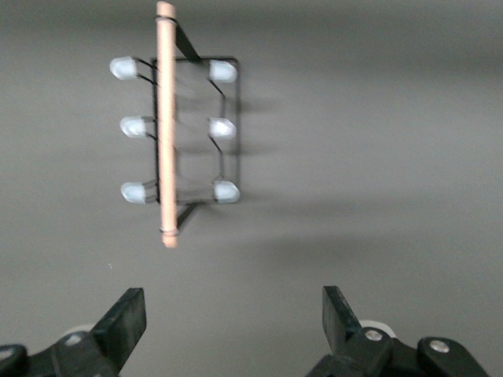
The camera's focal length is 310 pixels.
**Question:** Measure the sideways offset of the holder at (184, 133) from the jaws. Report lengths in centimeters.
**Answer:** left by 10.3

**Question:** Is the holder at (184, 133) still farther away than 40 cm along the line the tool tip is pointing? (Y/N)
**Answer:** N

**Question:** Up or down in the image to point at the holder at (184, 133)?
**Answer:** up

